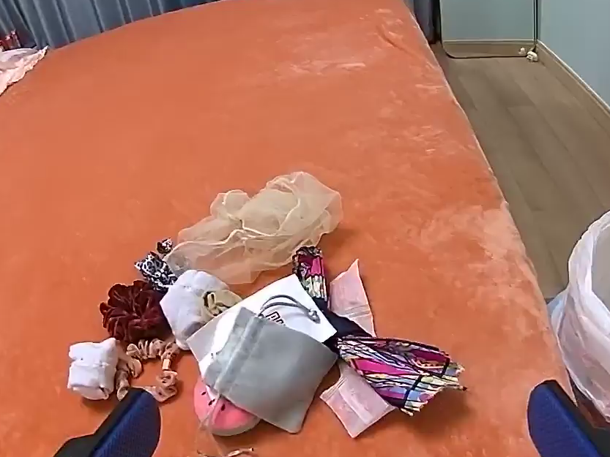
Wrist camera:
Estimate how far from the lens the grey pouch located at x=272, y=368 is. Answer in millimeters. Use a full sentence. The range from the camera to the grey pouch located at x=272, y=368 is 332 mm.
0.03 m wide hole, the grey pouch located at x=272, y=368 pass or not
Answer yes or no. No
